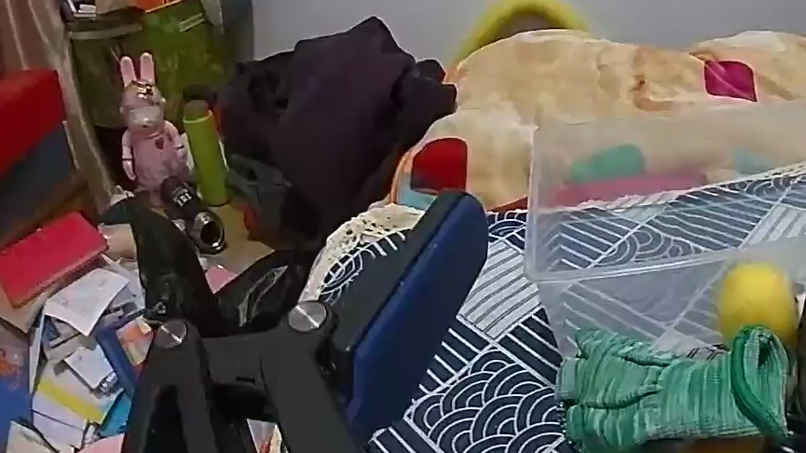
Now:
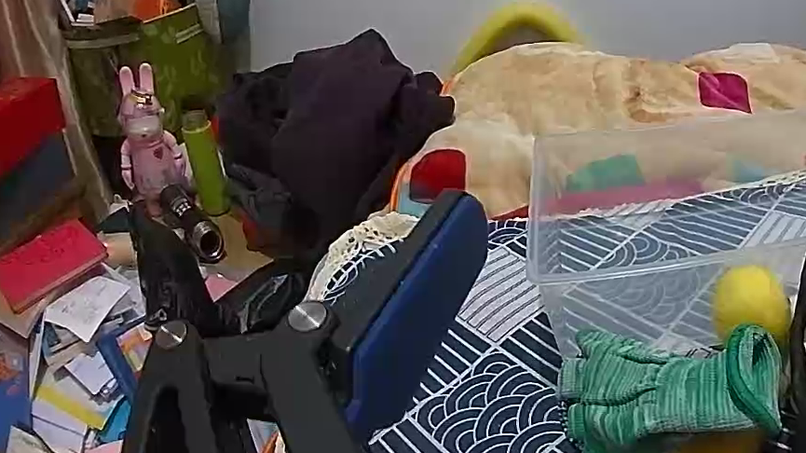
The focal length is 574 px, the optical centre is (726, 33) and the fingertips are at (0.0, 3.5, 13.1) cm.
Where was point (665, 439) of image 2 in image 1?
[667, 444]
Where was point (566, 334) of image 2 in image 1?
[565, 331]
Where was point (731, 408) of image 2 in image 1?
[736, 414]
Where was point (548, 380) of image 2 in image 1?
[547, 379]
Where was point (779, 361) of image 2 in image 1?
[785, 363]
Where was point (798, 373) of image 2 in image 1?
[805, 376]
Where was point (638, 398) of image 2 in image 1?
[639, 402]
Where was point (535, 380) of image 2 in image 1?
[533, 379]
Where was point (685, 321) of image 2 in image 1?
[688, 318]
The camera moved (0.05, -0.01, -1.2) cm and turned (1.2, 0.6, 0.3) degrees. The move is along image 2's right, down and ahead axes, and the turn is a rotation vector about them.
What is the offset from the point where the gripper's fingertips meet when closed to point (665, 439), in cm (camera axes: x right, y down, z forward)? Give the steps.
Same point in image 1: (667, 444)
Lens distortion: too large to triangulate
Estimated depth ≈ 19.4 cm
Right of the camera ≈ -2.5 cm
Down from the camera ≈ 16.9 cm
Offset = (right, down, depth) - fingertips = (-2.5, 16.9, 19.4) - (0.0, 3.5, 13.1) = (-2.5, 13.4, 6.3) cm
Is that point where the fingertips would close? no
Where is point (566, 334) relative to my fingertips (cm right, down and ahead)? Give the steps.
Same point in image 1: (565, 331)
Lens distortion: large, but it mostly cancels out here
Without the rotation = (565, 331) rotated by (-1.2, -0.6, -0.3) degrees = (558, 348)
Shift in y = 348 - 334 = 14 px
Pixels from centre = 348 - 33 = 315 px
Depth = (focal length × move down - pixels from centre × move ahead) / shift = (574 × (-0.01) - 315 × (-1.2)) / 14 = (-5.74 - (-378)) / 14 = 372.26 / 14 = 26.6 cm
Right of the camera ≈ -8.5 cm
Down from the camera ≈ 16.0 cm
Offset = (right, down, depth) - fingertips = (-8.5, 16.0, 26.6) - (0.0, 3.5, 13.1) = (-8.5, 12.5, 13.5) cm
Is that point where the fingertips would close? no
